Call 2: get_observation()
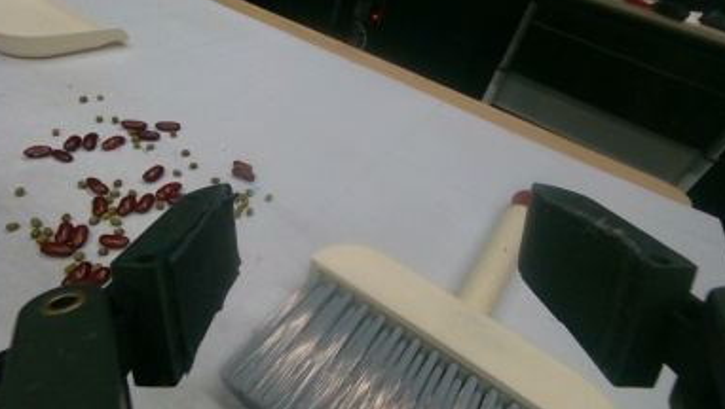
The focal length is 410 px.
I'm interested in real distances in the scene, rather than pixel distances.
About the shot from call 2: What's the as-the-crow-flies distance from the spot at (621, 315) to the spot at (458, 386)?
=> 4.9 in
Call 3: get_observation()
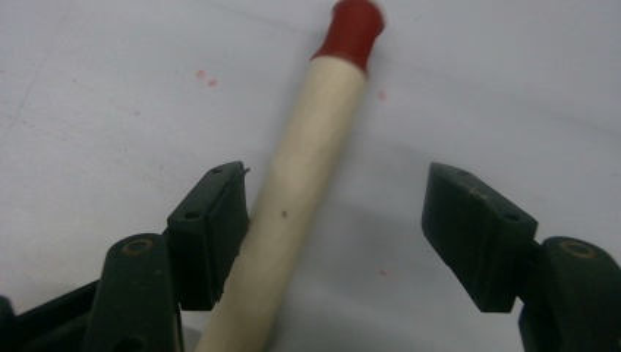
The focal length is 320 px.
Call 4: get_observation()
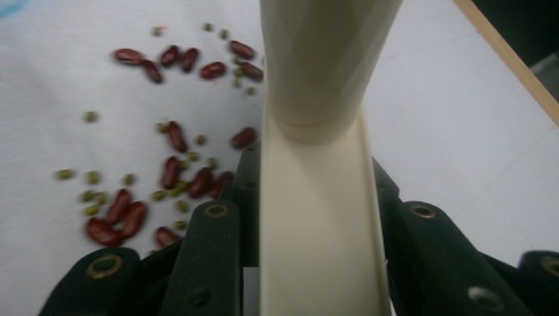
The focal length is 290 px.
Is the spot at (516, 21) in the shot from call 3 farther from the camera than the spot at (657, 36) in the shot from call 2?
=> No
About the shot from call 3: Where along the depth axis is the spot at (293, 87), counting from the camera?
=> 5.4 in
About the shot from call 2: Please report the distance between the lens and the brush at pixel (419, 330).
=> 7.5 in
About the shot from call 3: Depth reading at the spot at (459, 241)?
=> 3.2 in
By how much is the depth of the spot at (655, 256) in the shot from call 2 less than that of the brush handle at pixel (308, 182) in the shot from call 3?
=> 1.7 in
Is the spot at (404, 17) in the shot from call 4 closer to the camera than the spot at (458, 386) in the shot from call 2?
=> No
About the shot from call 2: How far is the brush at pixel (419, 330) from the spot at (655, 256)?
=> 5.3 in
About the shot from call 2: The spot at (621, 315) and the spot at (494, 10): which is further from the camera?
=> The spot at (494, 10)
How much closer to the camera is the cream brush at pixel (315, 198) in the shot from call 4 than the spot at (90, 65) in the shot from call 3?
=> 2.1 in
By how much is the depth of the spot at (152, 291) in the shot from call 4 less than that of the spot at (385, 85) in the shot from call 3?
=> 3.0 in
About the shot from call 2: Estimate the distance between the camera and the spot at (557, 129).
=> 64.6 in
